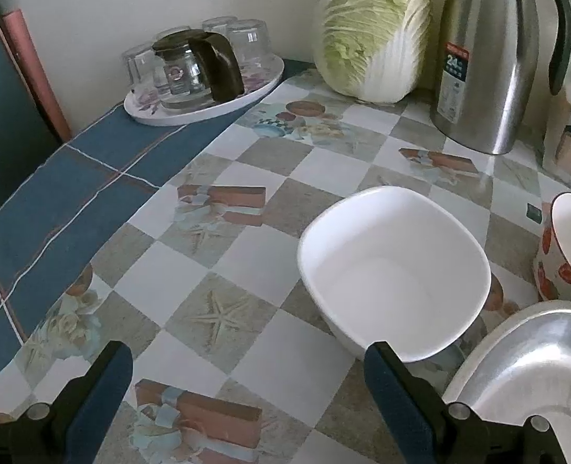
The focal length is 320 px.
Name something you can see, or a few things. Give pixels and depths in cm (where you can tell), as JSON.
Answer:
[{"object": "cabbage", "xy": [373, 23], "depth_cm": 29.9}, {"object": "steel thermos jug", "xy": [488, 44]}, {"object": "teapot", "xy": [200, 75], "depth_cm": 40.4}, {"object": "white square bowl", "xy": [394, 264], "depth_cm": 24.5}, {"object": "large steel basin", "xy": [557, 401]}]

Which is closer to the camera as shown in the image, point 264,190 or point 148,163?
point 264,190

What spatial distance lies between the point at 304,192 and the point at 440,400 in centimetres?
24.9

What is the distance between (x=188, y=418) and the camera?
0.18 metres

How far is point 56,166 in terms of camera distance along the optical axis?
404mm

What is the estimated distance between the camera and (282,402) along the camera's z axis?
188 millimetres

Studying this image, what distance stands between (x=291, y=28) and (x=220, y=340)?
1.709 feet

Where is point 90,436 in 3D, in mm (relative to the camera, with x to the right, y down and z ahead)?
(-50, 54, 61)

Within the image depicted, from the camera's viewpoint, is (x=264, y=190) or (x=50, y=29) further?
(x=50, y=29)

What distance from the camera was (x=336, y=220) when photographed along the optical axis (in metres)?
0.21

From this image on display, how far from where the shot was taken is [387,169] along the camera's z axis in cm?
32.2

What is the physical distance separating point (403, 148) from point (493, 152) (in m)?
0.13

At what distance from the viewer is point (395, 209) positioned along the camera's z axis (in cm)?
21.7

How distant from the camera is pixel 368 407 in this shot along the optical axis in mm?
181

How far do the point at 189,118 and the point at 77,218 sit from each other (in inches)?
7.98

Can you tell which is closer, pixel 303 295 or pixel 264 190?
pixel 303 295

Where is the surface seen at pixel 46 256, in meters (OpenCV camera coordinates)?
(-0.263, 0.023, 0.286)

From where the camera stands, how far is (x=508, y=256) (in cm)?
24.3
